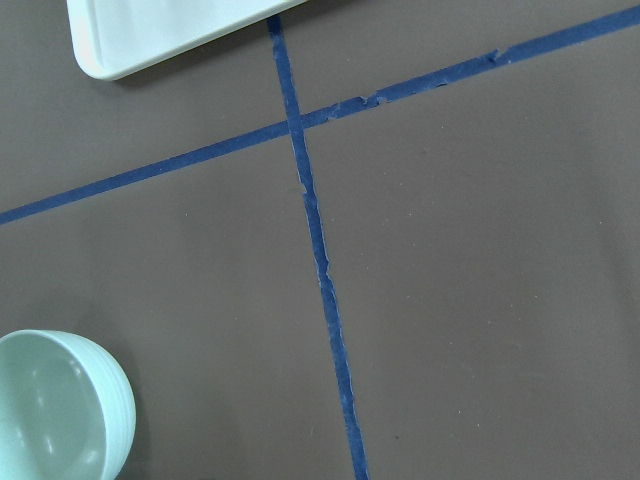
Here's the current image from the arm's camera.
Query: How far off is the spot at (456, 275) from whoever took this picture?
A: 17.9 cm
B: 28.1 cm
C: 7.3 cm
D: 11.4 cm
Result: B
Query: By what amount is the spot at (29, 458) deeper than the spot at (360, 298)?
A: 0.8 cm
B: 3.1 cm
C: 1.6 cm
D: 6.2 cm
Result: D
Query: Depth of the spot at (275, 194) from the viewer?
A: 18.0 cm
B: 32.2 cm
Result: B
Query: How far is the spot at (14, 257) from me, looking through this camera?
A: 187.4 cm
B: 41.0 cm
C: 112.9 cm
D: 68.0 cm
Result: B
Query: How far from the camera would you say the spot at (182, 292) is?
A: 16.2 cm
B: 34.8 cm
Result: B
